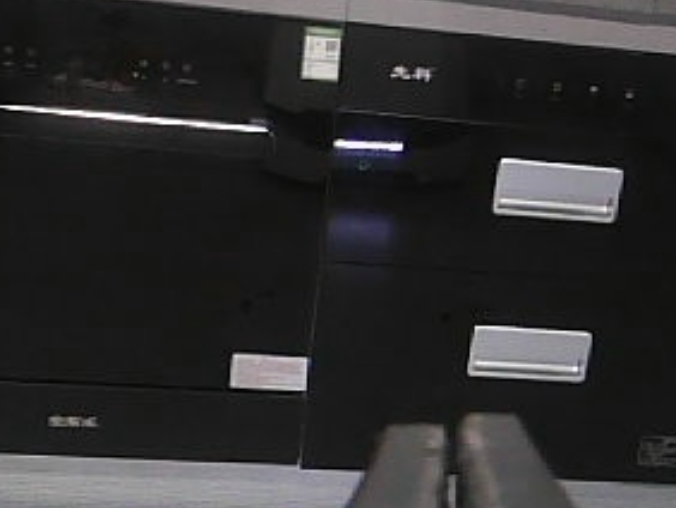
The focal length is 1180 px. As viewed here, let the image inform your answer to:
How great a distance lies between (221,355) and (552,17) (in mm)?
603

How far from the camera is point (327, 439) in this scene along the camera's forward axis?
1624 millimetres

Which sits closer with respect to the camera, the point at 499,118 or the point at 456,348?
the point at 499,118

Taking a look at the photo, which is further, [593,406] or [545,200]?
[593,406]

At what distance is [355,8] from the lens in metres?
1.382

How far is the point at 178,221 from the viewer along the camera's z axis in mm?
1478

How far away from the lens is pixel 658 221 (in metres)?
1.509

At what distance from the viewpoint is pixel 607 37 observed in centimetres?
140.5

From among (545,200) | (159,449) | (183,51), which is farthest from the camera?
(159,449)

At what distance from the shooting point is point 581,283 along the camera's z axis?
5.058 ft

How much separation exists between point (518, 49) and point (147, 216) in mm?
496

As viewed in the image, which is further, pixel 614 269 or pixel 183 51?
pixel 614 269

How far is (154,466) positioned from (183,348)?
183mm

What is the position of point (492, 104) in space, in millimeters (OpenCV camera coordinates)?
(189, -184, 1437)

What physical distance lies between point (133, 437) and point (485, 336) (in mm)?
482

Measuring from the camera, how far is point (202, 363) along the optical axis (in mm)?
1564

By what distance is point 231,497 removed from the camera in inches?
65.18

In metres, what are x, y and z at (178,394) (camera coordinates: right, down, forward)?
(-0.206, 0.182, 1.583)

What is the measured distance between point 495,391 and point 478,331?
0.096m

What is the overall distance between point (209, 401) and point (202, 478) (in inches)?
4.75

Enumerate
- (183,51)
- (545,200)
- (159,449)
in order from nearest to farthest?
(183,51) < (545,200) < (159,449)

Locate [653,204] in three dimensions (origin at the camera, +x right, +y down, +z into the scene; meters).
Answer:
(0.406, -0.063, 1.499)

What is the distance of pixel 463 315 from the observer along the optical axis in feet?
5.099
